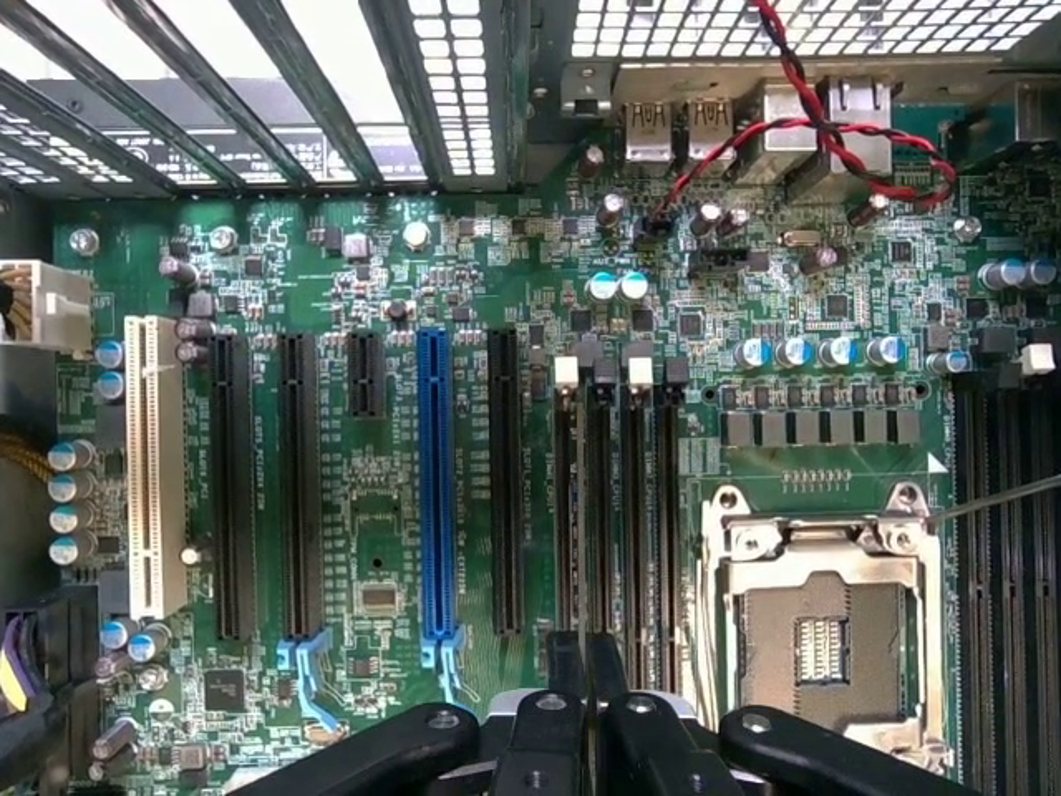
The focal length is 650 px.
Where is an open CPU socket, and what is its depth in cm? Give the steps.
Location: (821, 622)
Endpoints: (700, 631), (941, 627)
Size in the image = sqrt((941 - 700)^2 + (631 - 627)^2) = 241 px
True size: about 7.6 cm
Distance = focal length * true size / size in the image = 650 * 7.6 / 241 = 20.5 cm
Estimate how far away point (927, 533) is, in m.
0.198
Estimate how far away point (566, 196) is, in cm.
19.9
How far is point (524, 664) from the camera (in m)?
0.198
